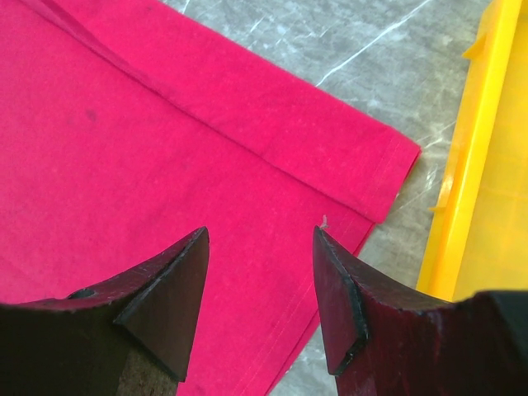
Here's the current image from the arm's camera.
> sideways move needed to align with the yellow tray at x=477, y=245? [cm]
Looks like 16.7cm to the right.
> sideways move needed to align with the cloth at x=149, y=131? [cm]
Looks like 9.9cm to the left.
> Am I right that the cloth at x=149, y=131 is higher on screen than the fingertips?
Yes.
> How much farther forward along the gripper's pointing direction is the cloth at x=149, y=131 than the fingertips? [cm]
13.7cm forward.
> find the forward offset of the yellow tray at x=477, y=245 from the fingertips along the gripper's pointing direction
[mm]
I'd say 52mm.
